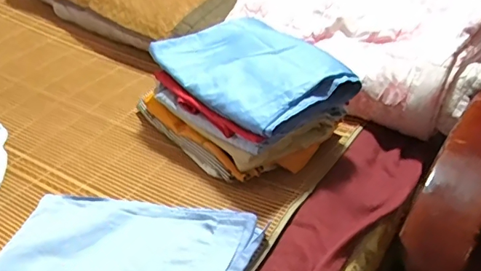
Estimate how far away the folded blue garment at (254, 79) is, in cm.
72.1
